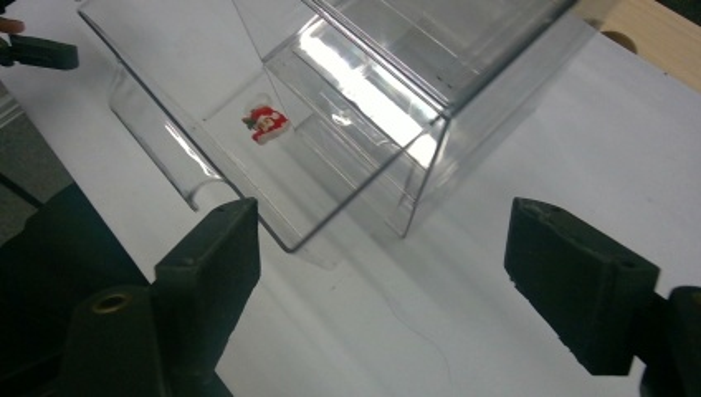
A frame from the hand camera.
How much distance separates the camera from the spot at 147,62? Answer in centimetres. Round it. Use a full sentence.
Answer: In this image, the depth of the spot at 147,62 is roughly 41 cm.
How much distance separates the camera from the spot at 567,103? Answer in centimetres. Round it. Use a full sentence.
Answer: In this image, the depth of the spot at 567,103 is roughly 35 cm.
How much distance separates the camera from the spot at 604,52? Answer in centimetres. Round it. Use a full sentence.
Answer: In this image, the depth of the spot at 604,52 is roughly 36 cm.
